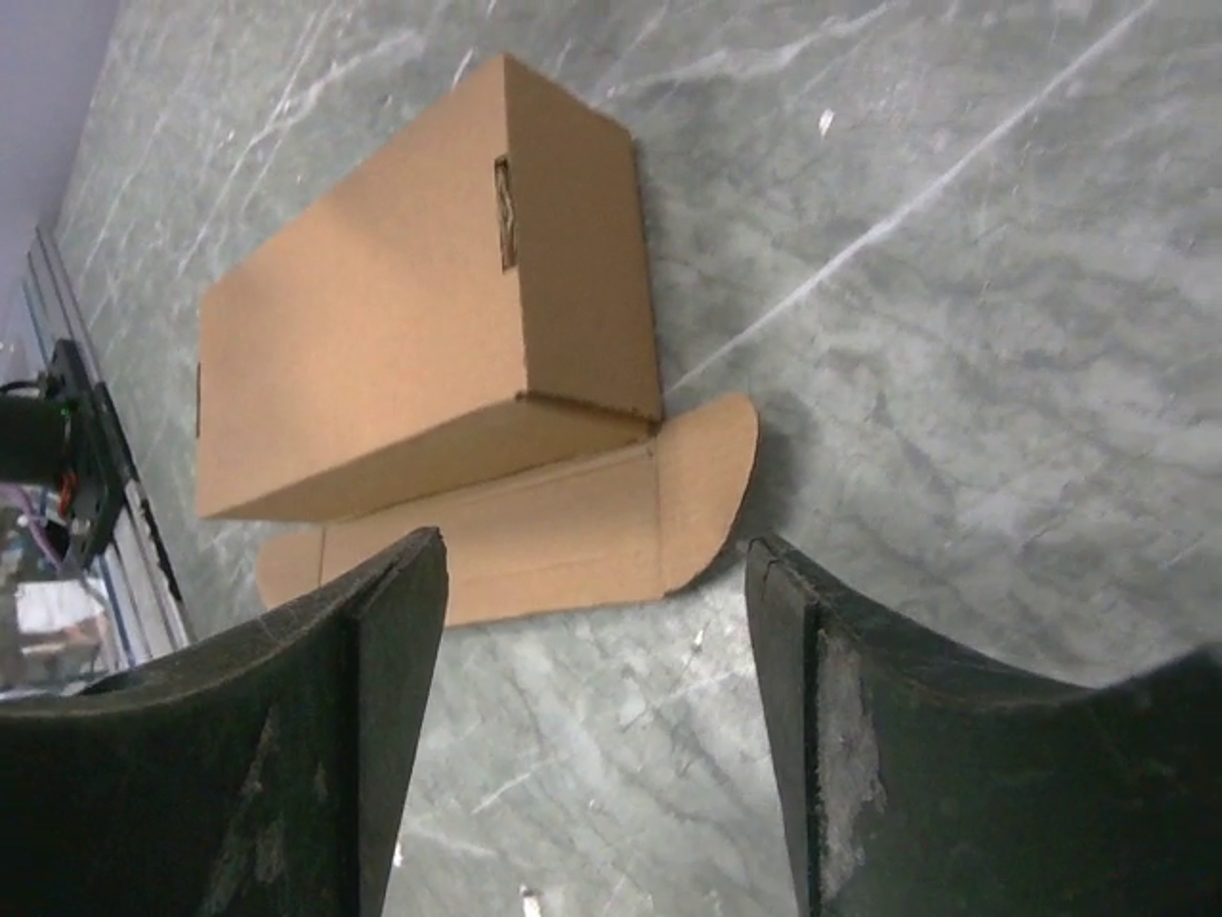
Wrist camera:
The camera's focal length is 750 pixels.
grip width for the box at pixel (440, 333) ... 104 millimeters.
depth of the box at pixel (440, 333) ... 191 millimeters.
